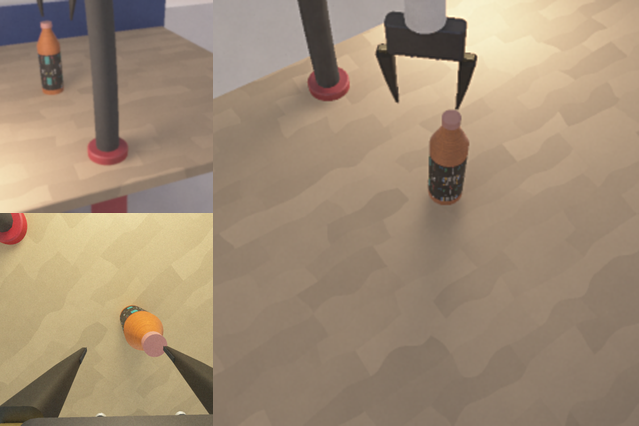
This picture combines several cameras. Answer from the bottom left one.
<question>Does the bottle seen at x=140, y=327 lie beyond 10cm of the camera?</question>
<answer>yes</answer>
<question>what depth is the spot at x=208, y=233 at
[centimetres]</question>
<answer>33.7cm</answer>
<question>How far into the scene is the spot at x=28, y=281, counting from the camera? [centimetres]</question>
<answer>37.5cm</answer>
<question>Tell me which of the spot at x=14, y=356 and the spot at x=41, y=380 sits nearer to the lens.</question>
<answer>the spot at x=41, y=380</answer>
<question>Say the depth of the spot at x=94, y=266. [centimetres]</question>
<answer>36.2cm</answer>
